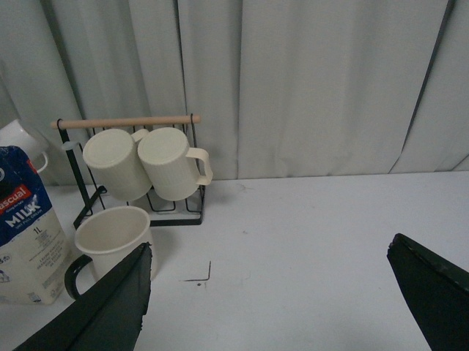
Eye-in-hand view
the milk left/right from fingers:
10.0 inches to the left
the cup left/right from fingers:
7.5 inches to the left
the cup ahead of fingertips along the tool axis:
9.8 inches
